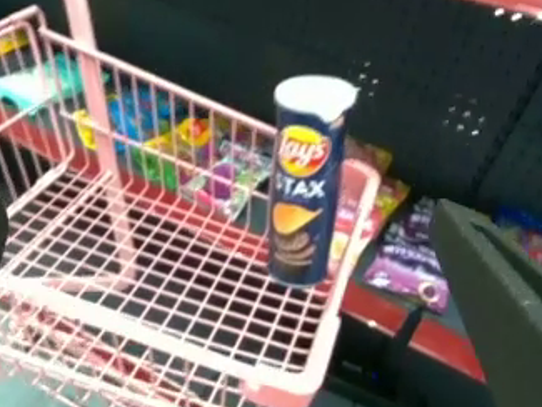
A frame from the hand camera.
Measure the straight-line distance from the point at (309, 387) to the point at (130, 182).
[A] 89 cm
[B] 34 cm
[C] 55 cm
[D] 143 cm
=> C
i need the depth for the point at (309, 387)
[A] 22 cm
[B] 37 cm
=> B
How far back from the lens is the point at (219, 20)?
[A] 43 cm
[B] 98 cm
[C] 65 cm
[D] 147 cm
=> B
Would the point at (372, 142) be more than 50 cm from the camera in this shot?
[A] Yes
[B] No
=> A
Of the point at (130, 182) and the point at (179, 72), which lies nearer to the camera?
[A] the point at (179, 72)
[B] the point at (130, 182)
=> B
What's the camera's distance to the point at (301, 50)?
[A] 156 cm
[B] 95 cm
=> B
